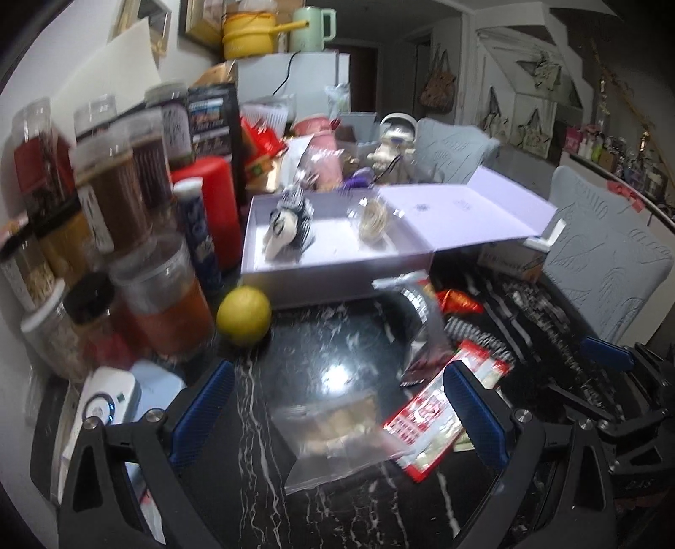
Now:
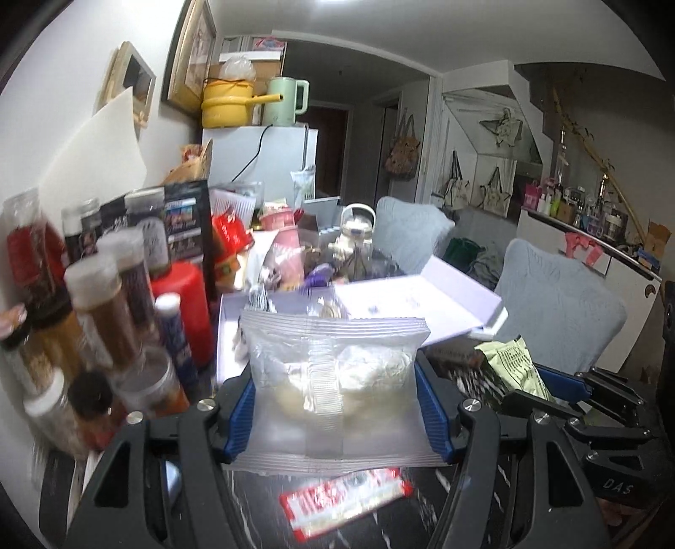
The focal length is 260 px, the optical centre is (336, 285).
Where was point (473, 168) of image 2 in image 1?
[512, 107]
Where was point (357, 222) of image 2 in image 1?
[398, 132]
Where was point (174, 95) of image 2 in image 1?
[192, 28]
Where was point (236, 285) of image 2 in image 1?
[269, 187]
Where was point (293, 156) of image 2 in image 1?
[324, 80]
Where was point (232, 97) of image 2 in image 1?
[254, 27]
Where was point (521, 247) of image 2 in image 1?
[568, 175]
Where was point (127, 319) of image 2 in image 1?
[135, 194]
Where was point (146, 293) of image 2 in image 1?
[162, 173]
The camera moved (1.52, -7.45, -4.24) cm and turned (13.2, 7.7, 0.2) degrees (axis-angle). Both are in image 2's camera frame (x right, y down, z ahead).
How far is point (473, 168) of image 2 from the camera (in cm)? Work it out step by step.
Match in image 1: (512, 107)
Lens distortion: too large to triangulate
Depth ≈ 203.4 cm
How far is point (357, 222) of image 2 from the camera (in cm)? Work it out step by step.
Match in image 1: (398, 132)
Lens distortion: too large to triangulate
Depth ≈ 66.7 cm
